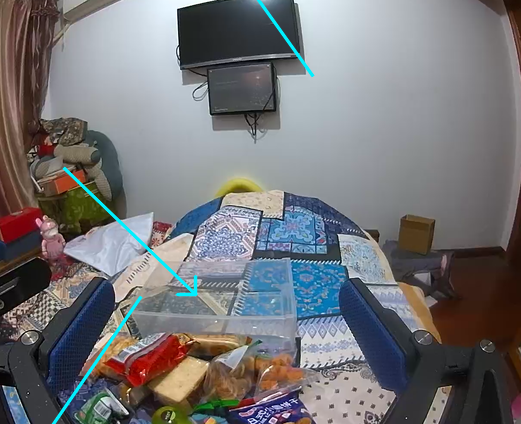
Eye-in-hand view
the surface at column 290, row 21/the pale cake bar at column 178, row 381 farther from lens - the surface at column 290, row 21
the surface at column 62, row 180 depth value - 133 cm
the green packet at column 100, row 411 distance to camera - 21 cm
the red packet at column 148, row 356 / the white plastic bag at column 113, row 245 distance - 89 cm
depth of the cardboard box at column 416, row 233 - 128 cm
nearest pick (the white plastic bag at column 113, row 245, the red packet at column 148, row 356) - the red packet
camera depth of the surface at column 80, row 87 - 158 cm
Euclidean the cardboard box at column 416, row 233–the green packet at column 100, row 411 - 150 cm
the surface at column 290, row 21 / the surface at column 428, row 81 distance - 91 cm
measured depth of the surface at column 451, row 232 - 155 cm
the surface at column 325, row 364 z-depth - 33 cm
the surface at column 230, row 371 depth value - 28 cm
